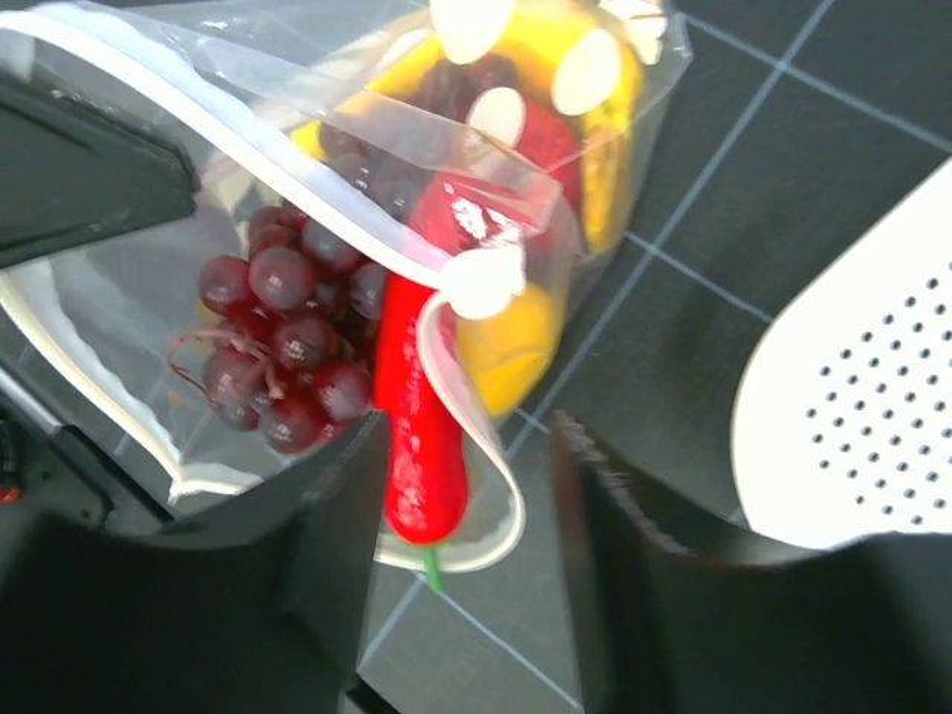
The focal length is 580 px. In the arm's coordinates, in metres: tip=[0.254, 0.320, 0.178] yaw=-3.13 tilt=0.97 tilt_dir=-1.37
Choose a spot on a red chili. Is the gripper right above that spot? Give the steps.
Red chili: at (421, 417)
Spot straight below the gripper: (555, 412)
Gap right in the image ≈ -0.024 m
Gap up in the image ≈ 0.000 m
Image right, in the arm's axes = (cos(yaw), sin(yaw)) = (cos(-3.13), sin(-3.13)) = (-1.000, -0.012)
Image up, in the arm's axes = (-sin(yaw), cos(yaw)) = (0.012, -1.000)
Move = gap right * image right + gap up * image up = -0.024 * (-1.000, -0.012) + 0.000 * (0.012, -1.000) = (0.024, 0.000) m
New position = tip + move = (0.254, 0.320) + (0.024, 0.000) = (0.278, 0.320) m
Length of the move = sqrt(0.024^2 + 0.000^2) = 0.024 m
Lined up (within 0.02 m)? 0.024 >= 0.02, so no
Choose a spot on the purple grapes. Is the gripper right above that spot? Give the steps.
Purple grapes: at (283, 342)
Spot straight below the gripper: (555, 412)
Gap right in the image ≈ -0.066 m
Gap up in the image ≈ 0.024 m
Image right, in the arm's axes = (cos(yaw), sin(yaw)) = (cos(-3.13), sin(-3.13)) = (-1.000, -0.012)
Image up, in the arm's axes = (-sin(yaw), cos(yaw)) = (0.012, -1.000)
Move = gap right * image right + gap up * image up = -0.066 * (-1.000, -0.012) + 0.024 * (0.012, -1.000) = (0.066, -0.023) m
New position = tip + move = (0.254, 0.320) + (0.066, -0.023) = (0.320, 0.297) m
Length of the move = sqrt(0.066^2 + (-0.023)^2) = 0.070 m
Lined up (within 0.02 m)? 0.070 >= 0.02, so no
